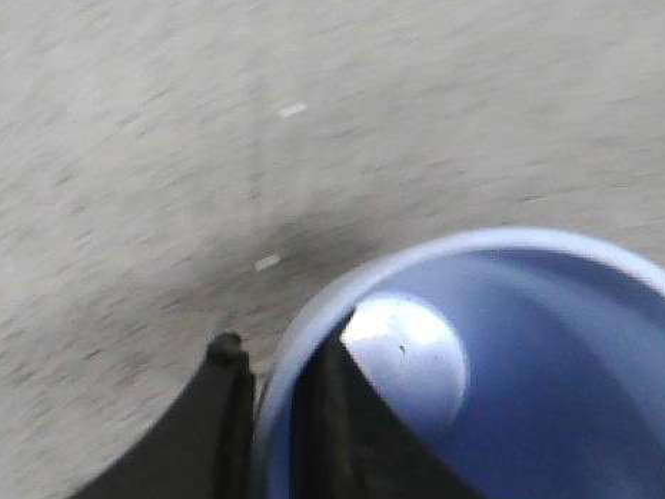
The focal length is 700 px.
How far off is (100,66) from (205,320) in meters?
0.110

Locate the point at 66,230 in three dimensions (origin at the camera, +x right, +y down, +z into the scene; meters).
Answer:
(-0.101, -0.007, 0.260)

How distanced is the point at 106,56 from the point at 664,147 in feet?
0.714

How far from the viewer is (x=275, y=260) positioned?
26.0 centimetres

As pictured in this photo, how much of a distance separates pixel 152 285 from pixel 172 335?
0.066 feet

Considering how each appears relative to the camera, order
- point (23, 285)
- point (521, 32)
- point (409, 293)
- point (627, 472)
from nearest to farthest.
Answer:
point (627, 472)
point (409, 293)
point (23, 285)
point (521, 32)

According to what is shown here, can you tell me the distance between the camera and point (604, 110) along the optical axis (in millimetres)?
275

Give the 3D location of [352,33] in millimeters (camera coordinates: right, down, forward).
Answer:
(8, -86, 279)

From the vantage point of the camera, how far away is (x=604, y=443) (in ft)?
0.476

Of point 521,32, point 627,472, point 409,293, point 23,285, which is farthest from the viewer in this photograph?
point 521,32

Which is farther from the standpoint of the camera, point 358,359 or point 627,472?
point 358,359

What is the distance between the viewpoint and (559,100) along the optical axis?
27.6cm

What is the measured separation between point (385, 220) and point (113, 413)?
4.76 inches

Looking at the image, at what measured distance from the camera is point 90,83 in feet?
0.890

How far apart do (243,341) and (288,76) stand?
0.343ft

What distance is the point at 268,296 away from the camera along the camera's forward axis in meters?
0.258

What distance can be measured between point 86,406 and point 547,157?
19.3 centimetres

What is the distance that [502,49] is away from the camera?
10.98 inches

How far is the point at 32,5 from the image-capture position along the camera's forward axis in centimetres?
27.7

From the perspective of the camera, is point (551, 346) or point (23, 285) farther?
point (23, 285)

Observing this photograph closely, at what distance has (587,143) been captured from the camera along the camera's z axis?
27.3 cm

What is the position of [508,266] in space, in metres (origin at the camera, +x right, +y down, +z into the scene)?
(0.038, 0.004, 0.156)

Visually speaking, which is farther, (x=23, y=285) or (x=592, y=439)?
(x=23, y=285)
